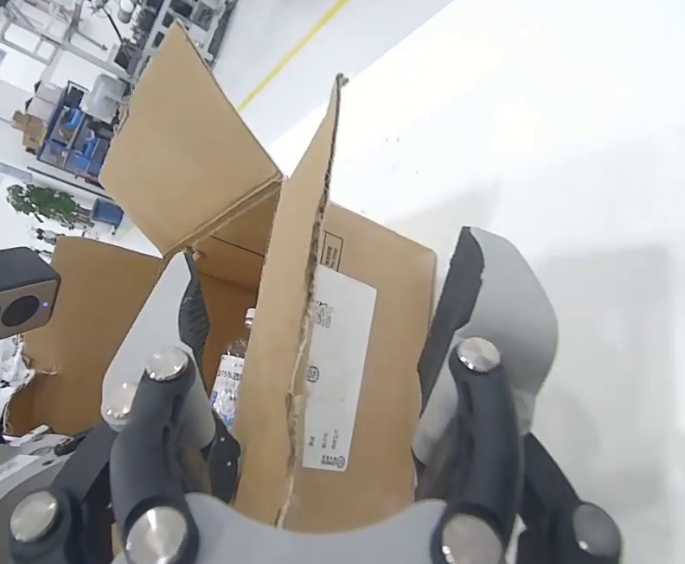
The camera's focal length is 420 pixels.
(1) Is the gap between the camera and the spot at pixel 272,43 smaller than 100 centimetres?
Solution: no
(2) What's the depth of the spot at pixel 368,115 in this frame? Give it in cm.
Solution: 51.6
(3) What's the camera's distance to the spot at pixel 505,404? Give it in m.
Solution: 0.078
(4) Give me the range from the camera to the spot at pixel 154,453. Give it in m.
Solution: 0.070
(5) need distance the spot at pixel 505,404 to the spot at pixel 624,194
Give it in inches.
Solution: 9.4
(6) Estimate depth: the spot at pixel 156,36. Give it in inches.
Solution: 162.1
